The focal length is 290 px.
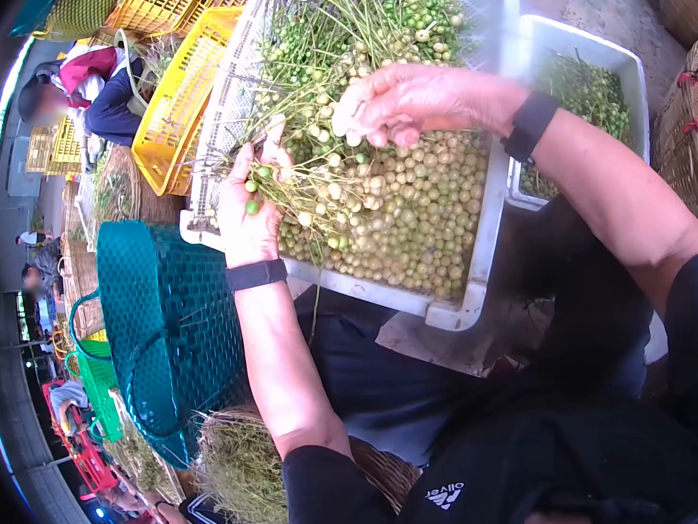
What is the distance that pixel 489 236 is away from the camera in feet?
1.006

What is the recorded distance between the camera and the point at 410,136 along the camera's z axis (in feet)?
0.765

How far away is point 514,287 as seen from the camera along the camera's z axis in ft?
1.983

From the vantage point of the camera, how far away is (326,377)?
0.333 m

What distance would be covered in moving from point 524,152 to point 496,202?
0.108 m

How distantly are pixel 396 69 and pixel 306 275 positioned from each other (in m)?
0.306

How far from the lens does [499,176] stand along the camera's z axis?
28.8 centimetres

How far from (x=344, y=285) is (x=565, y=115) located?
33.1cm

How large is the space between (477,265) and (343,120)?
0.714 feet

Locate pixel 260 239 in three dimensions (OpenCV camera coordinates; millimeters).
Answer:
(-89, -21, 284)

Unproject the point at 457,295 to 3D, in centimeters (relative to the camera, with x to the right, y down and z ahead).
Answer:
(13.6, 4.3, 35.1)

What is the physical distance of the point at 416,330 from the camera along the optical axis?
711mm

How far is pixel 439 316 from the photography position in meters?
0.326

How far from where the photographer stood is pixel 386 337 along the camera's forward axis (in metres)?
0.751

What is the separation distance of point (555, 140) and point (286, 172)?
0.251 meters

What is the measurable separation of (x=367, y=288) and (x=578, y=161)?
0.969 ft

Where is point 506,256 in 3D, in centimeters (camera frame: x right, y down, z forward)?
(35.9, -1.0, 60.2)

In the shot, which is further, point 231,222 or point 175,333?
point 175,333

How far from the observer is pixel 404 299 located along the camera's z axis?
1.204ft
